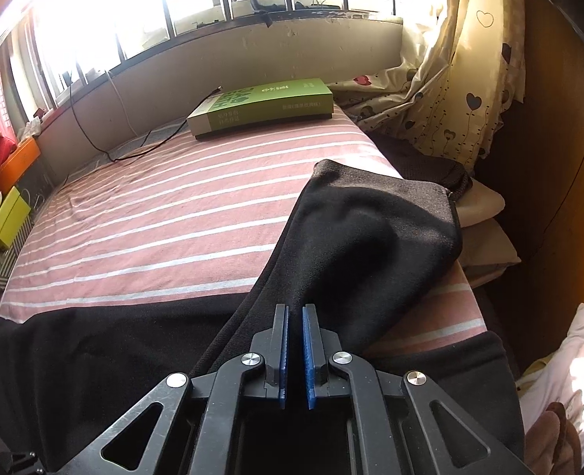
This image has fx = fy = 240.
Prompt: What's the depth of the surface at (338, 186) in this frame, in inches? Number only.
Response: 8.2

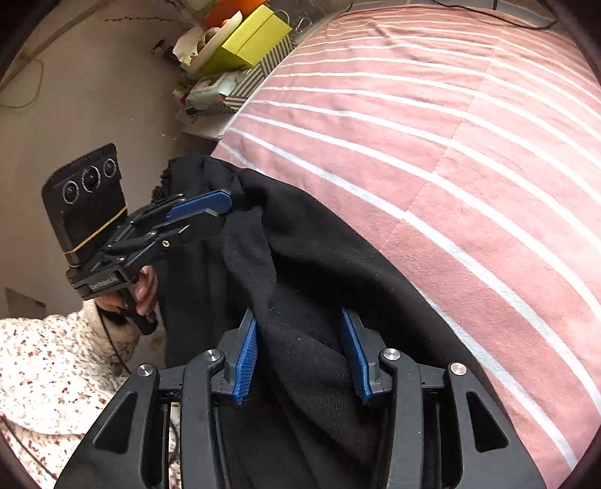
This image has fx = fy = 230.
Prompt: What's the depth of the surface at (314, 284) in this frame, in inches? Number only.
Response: 4.9

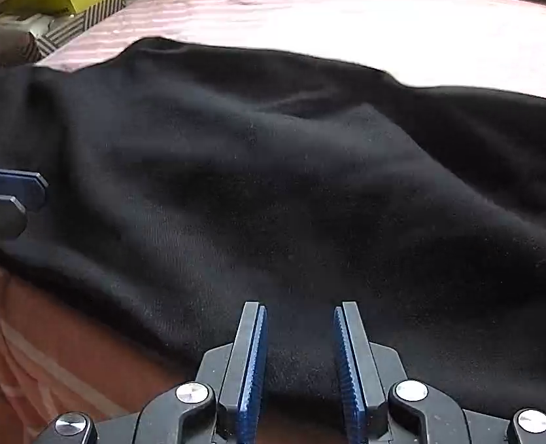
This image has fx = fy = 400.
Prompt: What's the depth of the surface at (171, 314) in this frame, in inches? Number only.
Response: 5.7

